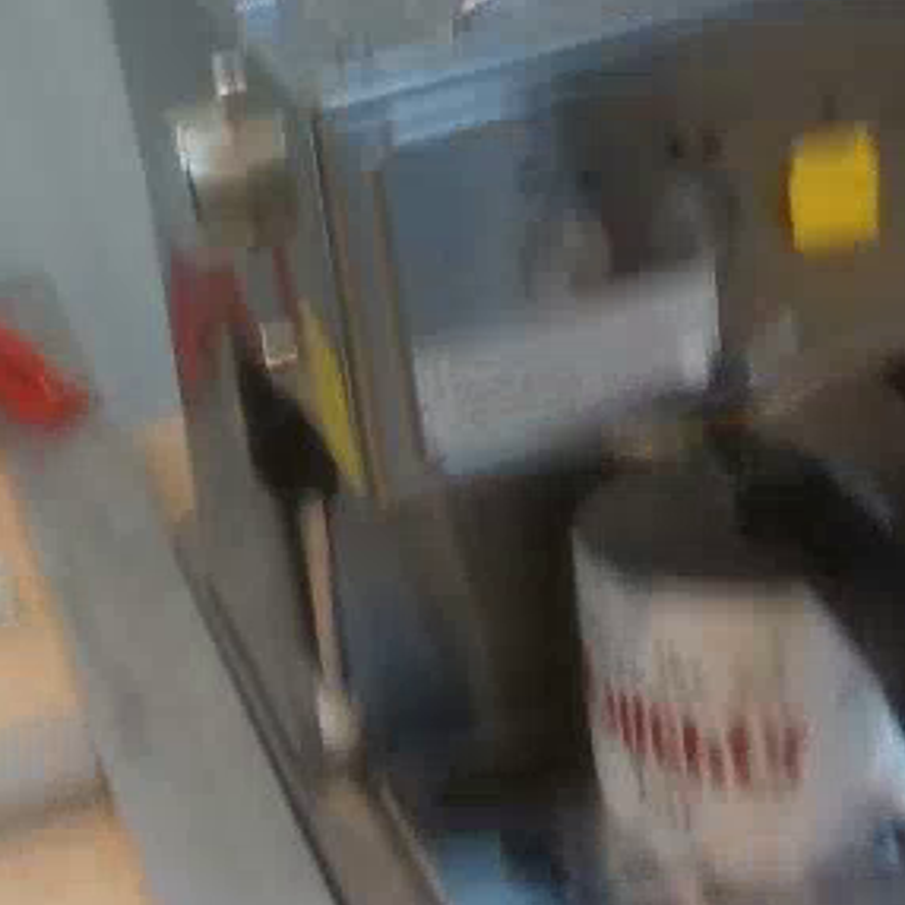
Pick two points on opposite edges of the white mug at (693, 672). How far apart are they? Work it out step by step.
Actual size ~ 11.2 cm
Opposite edges: (583, 507), (820, 862)
Size in pixels = sqrt((820 - 583)**2 + (862 - 507)**2) = 427 px
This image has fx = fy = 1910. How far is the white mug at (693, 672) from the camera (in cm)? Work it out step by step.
Distance = focal length * actual size / size in pixels = 1910 * 11.2 / 427 = 50.1 cm
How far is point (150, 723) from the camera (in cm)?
63.6
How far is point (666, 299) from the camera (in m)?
0.41
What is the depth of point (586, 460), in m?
0.55
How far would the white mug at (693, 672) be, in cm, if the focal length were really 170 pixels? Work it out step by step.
Distance = focal length * actual size / size in pixels = 170 * 11.2 / 427 = 4.5 cm
